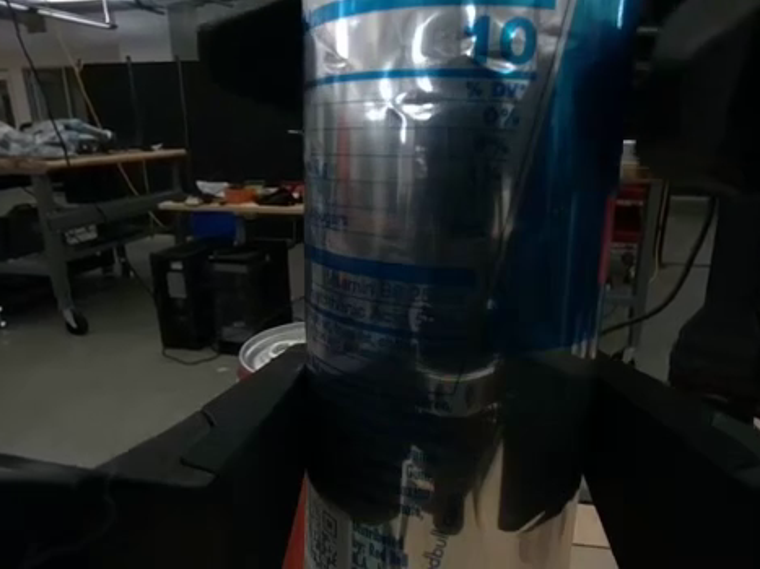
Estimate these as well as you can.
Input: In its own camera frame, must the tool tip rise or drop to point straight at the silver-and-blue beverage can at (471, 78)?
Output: Up.
